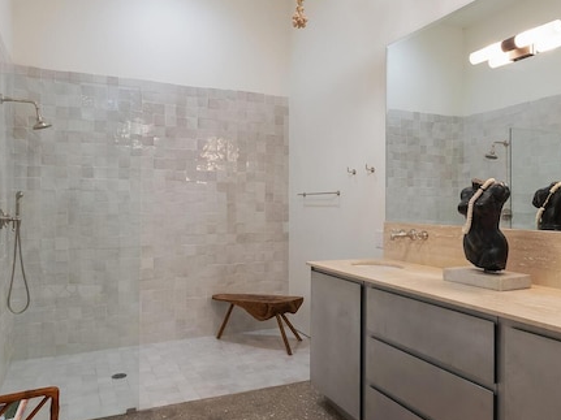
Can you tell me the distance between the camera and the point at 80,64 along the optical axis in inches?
137

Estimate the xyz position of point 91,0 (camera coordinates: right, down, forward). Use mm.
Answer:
(-1558, -1730, 3505)

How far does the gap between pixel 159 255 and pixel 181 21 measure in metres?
2.09

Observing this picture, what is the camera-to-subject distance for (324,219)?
3.68 m

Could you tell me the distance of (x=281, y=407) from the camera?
2606 millimetres

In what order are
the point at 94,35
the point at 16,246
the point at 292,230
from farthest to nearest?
1. the point at 292,230
2. the point at 94,35
3. the point at 16,246

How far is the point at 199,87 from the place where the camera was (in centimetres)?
389

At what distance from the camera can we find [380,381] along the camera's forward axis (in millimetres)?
2060

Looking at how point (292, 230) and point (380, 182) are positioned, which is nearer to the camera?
point (380, 182)

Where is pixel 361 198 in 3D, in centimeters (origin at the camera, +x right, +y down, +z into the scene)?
(59, -9, 320)

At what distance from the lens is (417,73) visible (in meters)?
2.67

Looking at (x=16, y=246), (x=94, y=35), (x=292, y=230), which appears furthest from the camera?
(x=292, y=230)

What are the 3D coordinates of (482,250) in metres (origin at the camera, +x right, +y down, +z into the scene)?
(0.89, 0.18, 1.94)

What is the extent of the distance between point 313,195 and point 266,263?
0.84 m

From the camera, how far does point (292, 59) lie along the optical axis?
420cm

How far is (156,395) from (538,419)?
2167mm

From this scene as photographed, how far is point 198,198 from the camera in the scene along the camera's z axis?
12.8 ft

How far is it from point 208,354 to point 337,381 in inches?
57.0

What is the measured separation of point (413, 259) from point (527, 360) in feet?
4.31

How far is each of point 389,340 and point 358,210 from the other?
4.48 ft

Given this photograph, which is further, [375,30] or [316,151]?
[316,151]

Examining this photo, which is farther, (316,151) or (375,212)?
(316,151)

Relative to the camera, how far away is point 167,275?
3.81m
